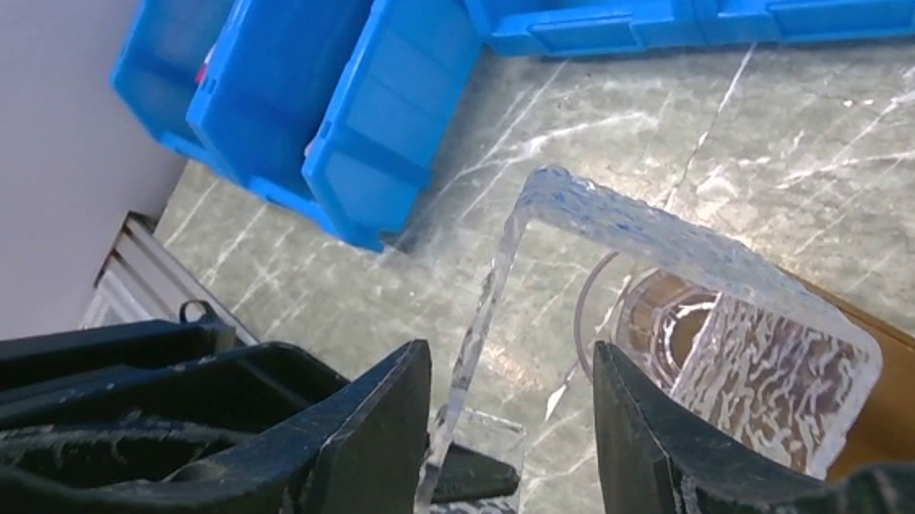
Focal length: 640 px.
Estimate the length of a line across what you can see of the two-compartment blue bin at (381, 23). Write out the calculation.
Real size ~ 18.3 cm
Opposite edges: (238, 0), (460, 95)
Size in the image = sqrt((460 - 238)**2 + (95 - 0)**2) = 241 px
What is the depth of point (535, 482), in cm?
42.2
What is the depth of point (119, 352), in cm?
14.6
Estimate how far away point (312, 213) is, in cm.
49.1
